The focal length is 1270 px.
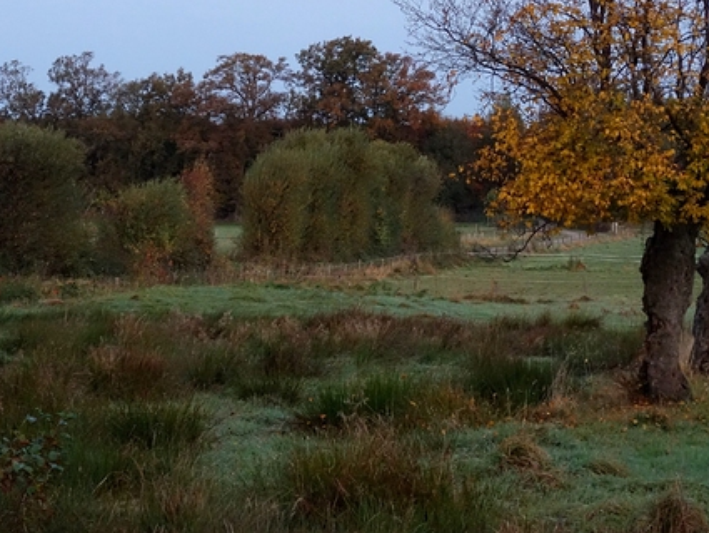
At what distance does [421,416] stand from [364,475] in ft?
11.7

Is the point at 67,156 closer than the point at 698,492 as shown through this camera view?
No

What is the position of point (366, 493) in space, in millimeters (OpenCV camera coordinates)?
(67, 1240, 7093)

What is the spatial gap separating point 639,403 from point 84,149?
84.1 ft

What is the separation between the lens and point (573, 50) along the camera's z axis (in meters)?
13.1

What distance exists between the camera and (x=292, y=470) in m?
7.67

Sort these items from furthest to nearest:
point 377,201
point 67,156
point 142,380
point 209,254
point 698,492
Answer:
point 377,201, point 209,254, point 67,156, point 142,380, point 698,492

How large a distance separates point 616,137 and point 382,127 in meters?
59.2

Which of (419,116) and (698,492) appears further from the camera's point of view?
(419,116)

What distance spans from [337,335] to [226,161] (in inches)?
2018

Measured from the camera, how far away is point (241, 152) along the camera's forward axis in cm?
6883

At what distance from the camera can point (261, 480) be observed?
301 inches

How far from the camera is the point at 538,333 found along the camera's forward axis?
66.7 feet

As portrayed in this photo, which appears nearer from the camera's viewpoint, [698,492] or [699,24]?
[698,492]

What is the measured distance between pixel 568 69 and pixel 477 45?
39.9 inches

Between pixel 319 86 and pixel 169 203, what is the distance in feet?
114

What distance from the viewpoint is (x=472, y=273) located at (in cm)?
4938

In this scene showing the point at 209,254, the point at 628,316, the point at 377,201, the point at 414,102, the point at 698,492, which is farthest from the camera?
the point at 414,102

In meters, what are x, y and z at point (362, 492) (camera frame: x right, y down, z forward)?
(0.05, 1.23, 7.09)

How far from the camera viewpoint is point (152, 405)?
10299 mm

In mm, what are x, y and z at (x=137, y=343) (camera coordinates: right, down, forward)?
(-2444, 854, 14509)

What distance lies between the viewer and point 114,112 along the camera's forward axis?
69.9 meters

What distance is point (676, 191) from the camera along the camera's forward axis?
13.5 metres
